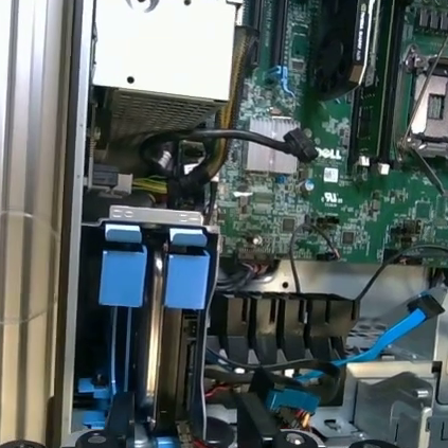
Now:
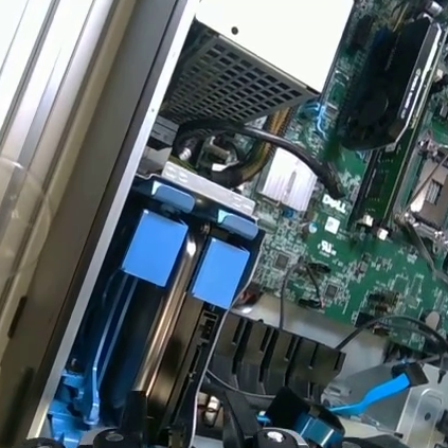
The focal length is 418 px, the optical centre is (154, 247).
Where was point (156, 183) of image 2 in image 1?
[107, 226]
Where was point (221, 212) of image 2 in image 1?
[172, 230]
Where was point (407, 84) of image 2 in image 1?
[355, 24]
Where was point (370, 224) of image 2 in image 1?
[367, 163]
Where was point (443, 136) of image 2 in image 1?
[431, 45]
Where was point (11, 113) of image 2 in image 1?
[6, 172]
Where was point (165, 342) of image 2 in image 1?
[159, 348]
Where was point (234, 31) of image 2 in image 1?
[130, 80]
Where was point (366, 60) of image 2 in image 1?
[321, 2]
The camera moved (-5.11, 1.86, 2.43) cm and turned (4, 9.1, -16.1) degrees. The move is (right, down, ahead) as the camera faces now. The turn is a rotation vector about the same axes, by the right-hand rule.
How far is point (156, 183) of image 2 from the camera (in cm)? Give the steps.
Same point in image 1: (107, 226)
Lens distortion: small
With the camera's turn undone = (107, 226) rotated by (-4, -9.1, 16.1) degrees = (43, 233)
Disparity in x = 43 - 156 = -113 px
Pixels from centre = 43 - 154 = -111 px
Depth = (focal length · move right - pixels from centre · move ahead) / disparity = (418 · (-5.11) - (-111) · 2.43) / (-113) = (-2135.98 - (-269.73)) / (-113) = -1866.25 / (-113) = 16.5 cm
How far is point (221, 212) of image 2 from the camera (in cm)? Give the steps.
Same point in image 1: (172, 230)
Lens distortion: small
With the camera's turn undone = (172, 230) rotated by (-4, -9.1, 16.1) degrees = (106, 255)
Disparity in x = 106 - 221 = -115 px
Pixels from centre = 106 - 154 = -48 px
Depth = (focal length · move right - pixels from centre · move ahead) / disparity = (418 · (-5.11) - (-48) · 2.43) / (-115) = (-2135.98 - (-116.64)) / (-115) = -2019.34 / (-115) = 17.6 cm
